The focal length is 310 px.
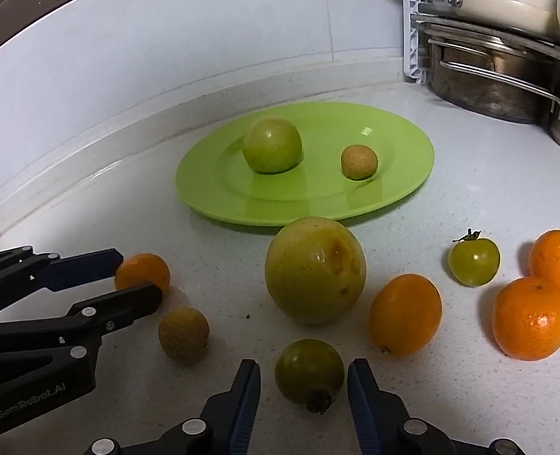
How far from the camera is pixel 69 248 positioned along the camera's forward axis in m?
0.252

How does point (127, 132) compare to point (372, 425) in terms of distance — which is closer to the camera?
point (372, 425)

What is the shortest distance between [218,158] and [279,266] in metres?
0.184

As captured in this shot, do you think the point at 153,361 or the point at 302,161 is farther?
the point at 302,161

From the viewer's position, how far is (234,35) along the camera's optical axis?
36.1cm

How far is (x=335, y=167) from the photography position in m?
0.252

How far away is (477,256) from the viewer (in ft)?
0.449

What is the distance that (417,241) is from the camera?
7.14 inches

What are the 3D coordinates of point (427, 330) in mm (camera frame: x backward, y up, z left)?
(-113, -41, -61)

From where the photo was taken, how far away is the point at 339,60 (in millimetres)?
428

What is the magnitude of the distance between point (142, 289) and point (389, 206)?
0.167 meters

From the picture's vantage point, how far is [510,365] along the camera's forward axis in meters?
0.109

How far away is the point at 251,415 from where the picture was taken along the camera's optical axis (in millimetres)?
87

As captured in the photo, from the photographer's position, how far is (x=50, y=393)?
0.078 metres

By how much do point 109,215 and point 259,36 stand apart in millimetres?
299

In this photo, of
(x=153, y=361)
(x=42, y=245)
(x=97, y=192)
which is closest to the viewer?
(x=153, y=361)

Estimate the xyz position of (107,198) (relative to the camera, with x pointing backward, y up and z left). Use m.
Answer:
(-0.309, 0.040, 0.190)

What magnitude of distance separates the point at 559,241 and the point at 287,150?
0.655 ft

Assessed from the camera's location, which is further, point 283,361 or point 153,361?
point 153,361

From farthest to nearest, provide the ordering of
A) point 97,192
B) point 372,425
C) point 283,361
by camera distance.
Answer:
point 97,192
point 283,361
point 372,425

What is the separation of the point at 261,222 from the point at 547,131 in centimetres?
42.4

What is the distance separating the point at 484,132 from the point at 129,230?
1.253ft

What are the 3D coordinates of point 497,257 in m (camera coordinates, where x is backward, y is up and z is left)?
(-0.135, -0.011, -0.113)
